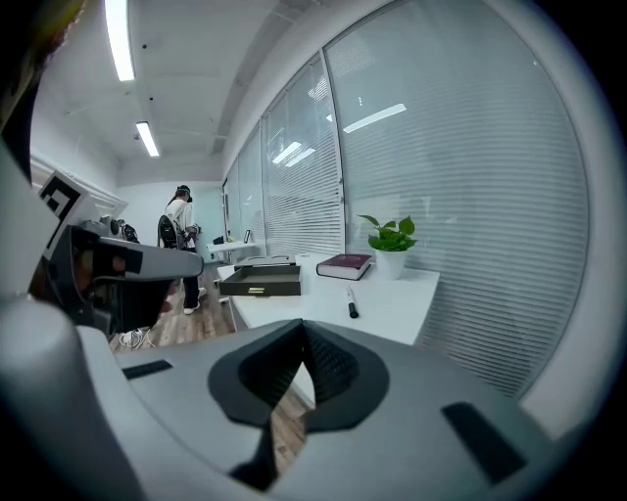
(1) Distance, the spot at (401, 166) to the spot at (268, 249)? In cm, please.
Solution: 143.3
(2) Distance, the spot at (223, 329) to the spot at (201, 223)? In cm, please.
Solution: 323.8
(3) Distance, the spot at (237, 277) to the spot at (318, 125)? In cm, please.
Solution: 102.8
